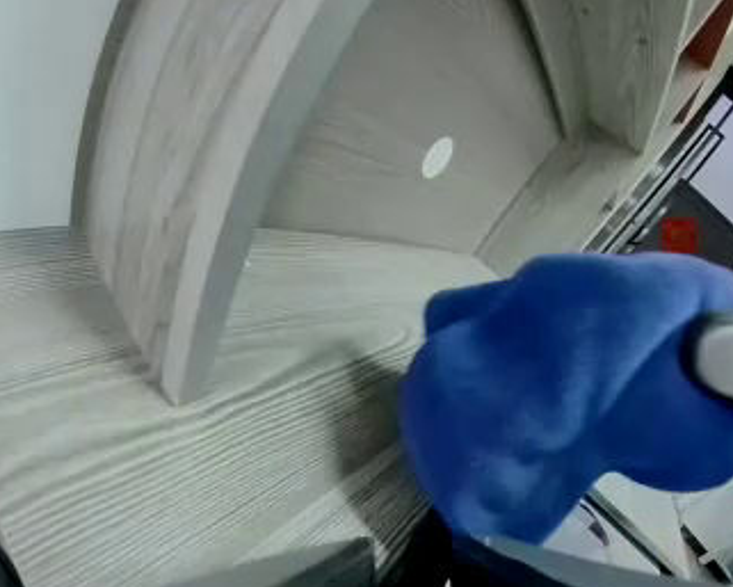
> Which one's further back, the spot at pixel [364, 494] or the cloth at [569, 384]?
spot at pixel [364, 494]
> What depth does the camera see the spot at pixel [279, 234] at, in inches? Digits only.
10.9
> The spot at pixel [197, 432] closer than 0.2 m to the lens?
Yes.
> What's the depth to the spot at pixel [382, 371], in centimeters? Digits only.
18.5
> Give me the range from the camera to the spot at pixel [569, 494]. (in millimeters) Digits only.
89
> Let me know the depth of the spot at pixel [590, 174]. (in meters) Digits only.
0.533
